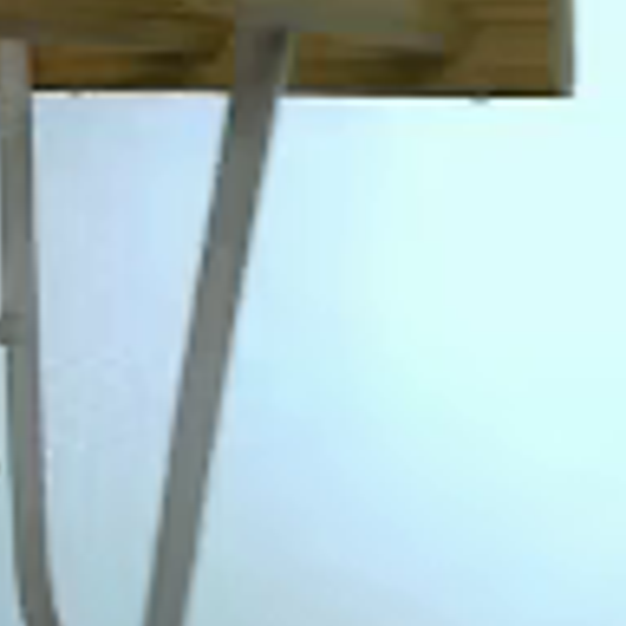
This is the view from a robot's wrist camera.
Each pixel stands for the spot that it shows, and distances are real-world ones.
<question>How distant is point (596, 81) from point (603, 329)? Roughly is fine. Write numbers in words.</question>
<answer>four centimetres</answer>
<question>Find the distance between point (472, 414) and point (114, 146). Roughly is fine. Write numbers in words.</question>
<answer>eight centimetres</answer>
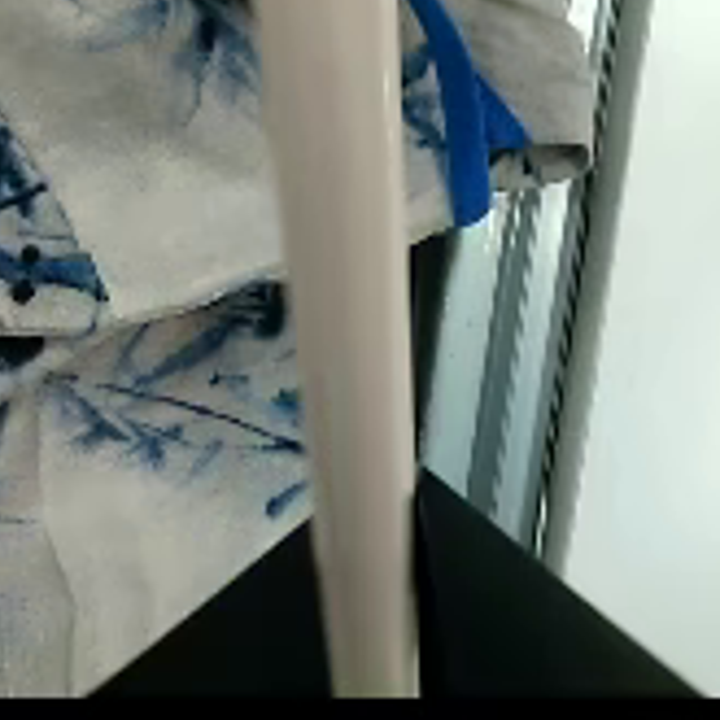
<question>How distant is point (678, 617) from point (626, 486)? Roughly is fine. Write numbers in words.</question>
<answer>four centimetres</answer>
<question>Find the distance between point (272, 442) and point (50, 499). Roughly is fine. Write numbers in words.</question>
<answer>five centimetres</answer>
